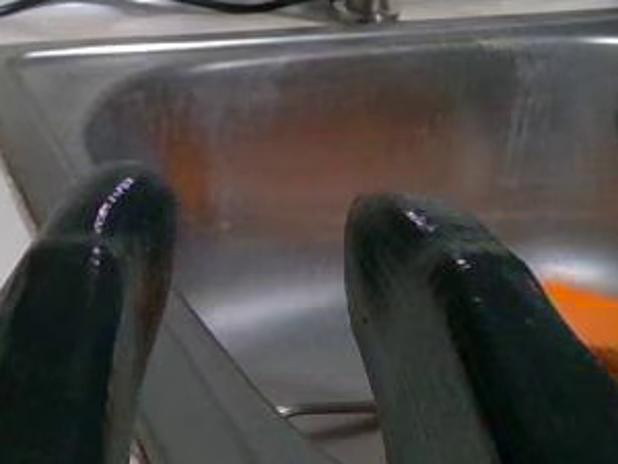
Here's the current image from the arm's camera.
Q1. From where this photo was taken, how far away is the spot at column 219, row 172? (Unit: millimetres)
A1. About 489 mm.

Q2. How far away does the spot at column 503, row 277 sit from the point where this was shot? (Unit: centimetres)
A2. About 8.0 cm.

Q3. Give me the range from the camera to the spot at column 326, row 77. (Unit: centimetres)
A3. About 50.7 cm.

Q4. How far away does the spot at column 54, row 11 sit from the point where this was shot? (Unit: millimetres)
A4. About 495 mm.

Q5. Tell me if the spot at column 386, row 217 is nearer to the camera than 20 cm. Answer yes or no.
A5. Yes.

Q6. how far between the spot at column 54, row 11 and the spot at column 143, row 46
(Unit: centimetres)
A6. About 8.1 cm.

